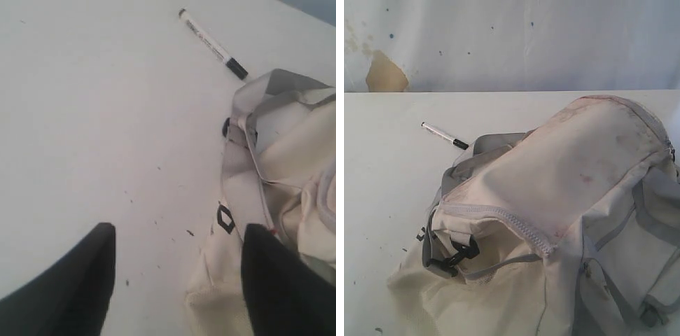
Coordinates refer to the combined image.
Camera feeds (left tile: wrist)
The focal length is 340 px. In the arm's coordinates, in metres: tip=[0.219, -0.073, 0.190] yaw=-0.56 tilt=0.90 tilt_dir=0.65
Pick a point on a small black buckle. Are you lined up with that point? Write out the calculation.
Small black buckle: pixel (225, 220)
Going straight down, the gripper lands at: (78, 291)
Offset right in the image ≈ 0.121 m
Offset up in the image ≈ 0.062 m
Image right, in the arm's axes = (cos(yaw), sin(yaw)) = (cos(-0.56), sin(-0.56)) = (0.847, -0.531)
Image up, in the arm's axes = (-sin(yaw), cos(yaw)) = (0.531, 0.847)
Move = offset right × image right + offset up × image up = 0.121 × (0.847, -0.531) + 0.062 × (0.531, 0.847) = (0.135, -0.012) m
New position = tip + move = (0.219, -0.073) + (0.135, -0.012) = (0.354, -0.085) m
Distance to move = √(0.135² + (-0.012)²) = 0.136 m
Lined up (within 0.02 m)? 0.136 ≥ 0.02, so no
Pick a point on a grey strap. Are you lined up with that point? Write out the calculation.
Grey strap: pixel (273, 87)
Going straight down, the gripper lands at: (78, 291)
Offset right in the image ≈ 0.232 m
Offset up in the image ≈ 0.273 m
Image right, in the arm's axes = (cos(yaw), sin(yaw)) = (cos(-0.56), sin(-0.56)) = (0.847, -0.531)
Image up, in the arm's axes = (-sin(yaw), cos(yaw)) = (0.531, 0.847)
Move = offset right × image right + offset up × image up = 0.232 × (0.847, -0.531) + 0.273 × (0.531, 0.847) = (0.341, 0.108) m
New position = tip + move = (0.219, -0.073) + (0.341, 0.108) = (0.560, 0.035) m
Distance to move = √(0.341² + 0.108²) = 0.358 m
Lined up (within 0.02 m)? 0.358 ≥ 0.02, so no
